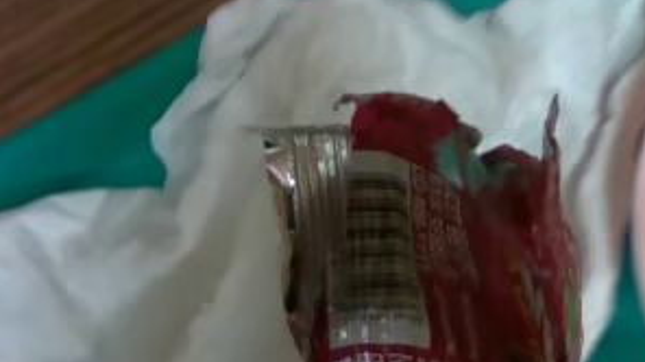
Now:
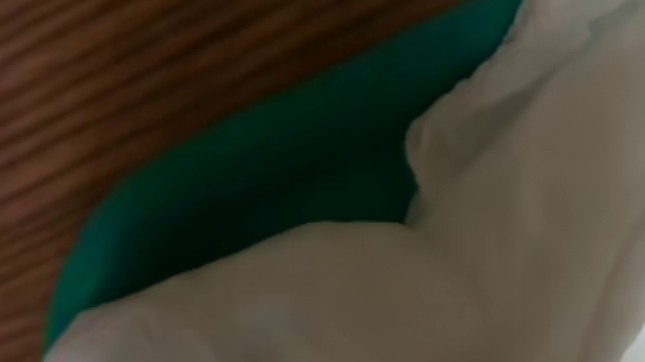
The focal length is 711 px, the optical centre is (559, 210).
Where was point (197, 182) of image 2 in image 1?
[11, 176]
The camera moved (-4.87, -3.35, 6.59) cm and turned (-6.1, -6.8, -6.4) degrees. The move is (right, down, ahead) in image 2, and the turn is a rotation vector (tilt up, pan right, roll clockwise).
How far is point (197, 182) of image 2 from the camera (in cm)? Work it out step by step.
Match in image 1: (11, 176)
Lens distortion: too large to triangulate
Depth ≈ 10.3 cm
